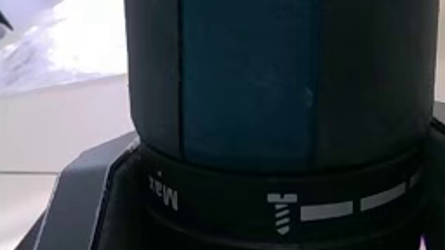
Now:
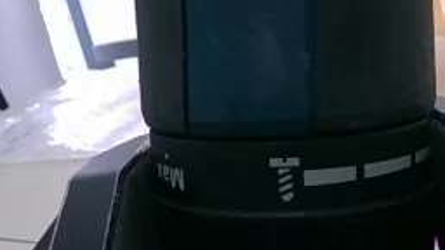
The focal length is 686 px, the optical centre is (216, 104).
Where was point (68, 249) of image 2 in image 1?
on the gripper
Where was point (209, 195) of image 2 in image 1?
moved
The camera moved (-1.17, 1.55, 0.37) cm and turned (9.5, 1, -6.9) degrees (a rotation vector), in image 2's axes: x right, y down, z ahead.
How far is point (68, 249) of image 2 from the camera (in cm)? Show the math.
Match in image 1: it moves with the camera, so can't triangulate
Estimated depth ~ 7.1 cm
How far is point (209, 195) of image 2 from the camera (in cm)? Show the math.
Match in image 1: it moved, so can't triangulate
Estimated depth ~ 7.9 cm
